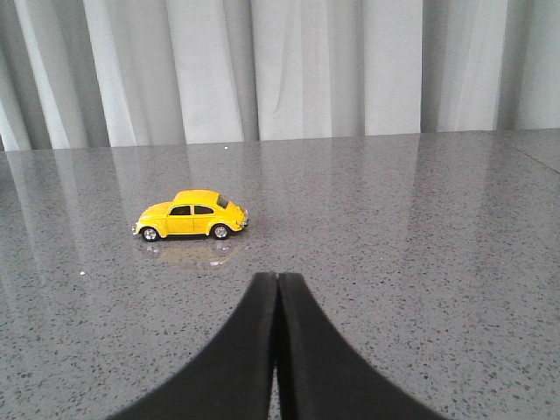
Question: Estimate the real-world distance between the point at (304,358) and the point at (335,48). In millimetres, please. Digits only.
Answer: 680

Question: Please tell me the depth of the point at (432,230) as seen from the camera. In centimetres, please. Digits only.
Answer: 41.6

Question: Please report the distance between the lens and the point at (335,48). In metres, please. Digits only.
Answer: 0.692

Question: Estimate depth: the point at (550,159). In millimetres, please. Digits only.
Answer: 590

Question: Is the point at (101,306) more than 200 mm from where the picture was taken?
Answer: yes

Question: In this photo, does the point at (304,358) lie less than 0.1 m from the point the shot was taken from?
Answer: yes

